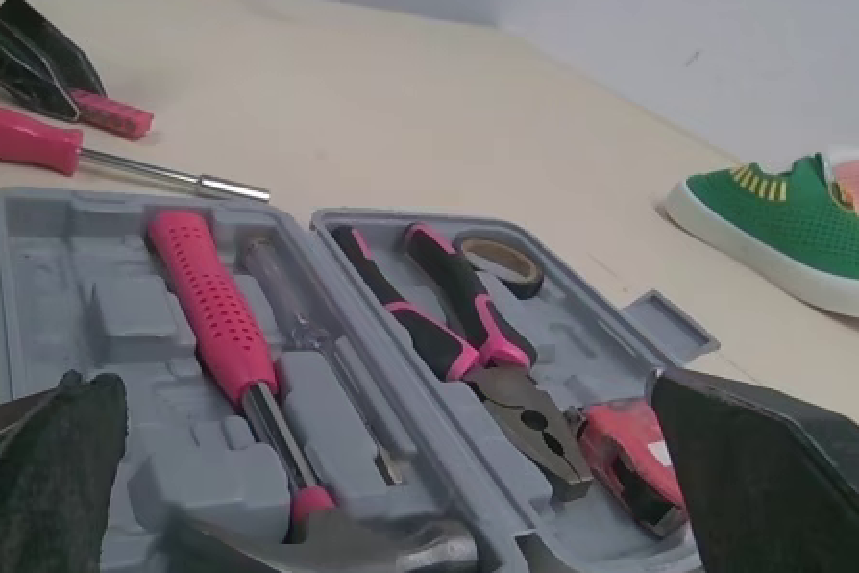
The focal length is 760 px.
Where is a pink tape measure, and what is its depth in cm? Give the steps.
Pixel: (629, 448)
Endpoints: (609, 402), (651, 534)
Apparent size = √((651 - 609)² + (534 - 402)²) = 139 px
Real size ≈ 4.7 cm
Distance = focal length · real size / apparent size = 760 · 4.7 / 139 = 25.7 cm
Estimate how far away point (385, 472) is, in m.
0.218
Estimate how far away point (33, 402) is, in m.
0.079
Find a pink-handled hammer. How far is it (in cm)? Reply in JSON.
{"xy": [206, 304], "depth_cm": 25.0}
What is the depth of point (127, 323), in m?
0.231
